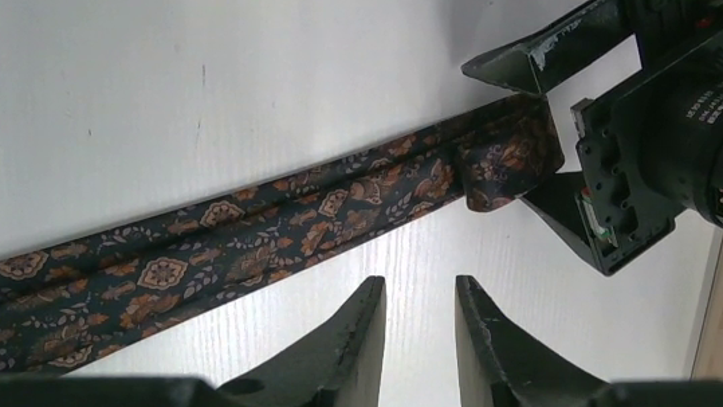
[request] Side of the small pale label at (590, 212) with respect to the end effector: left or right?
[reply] Right
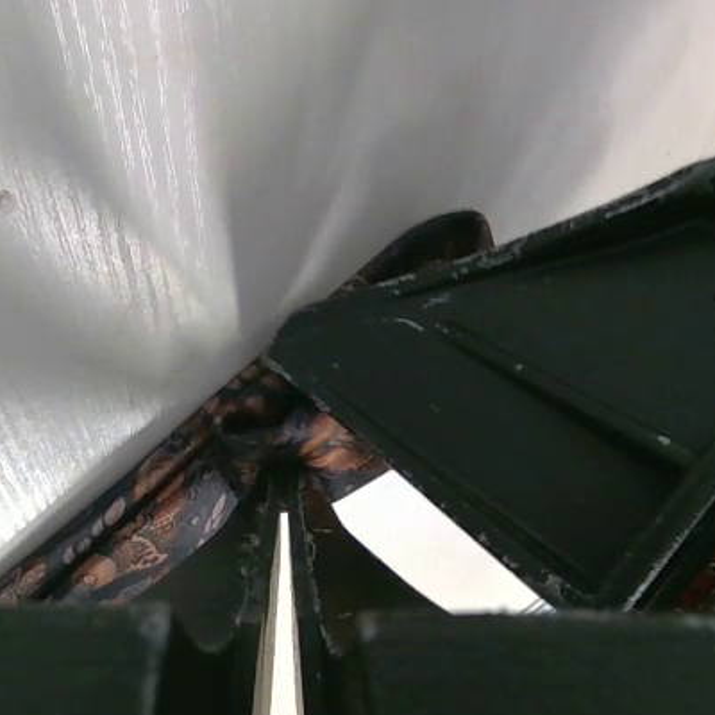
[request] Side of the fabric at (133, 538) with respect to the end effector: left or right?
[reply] Left
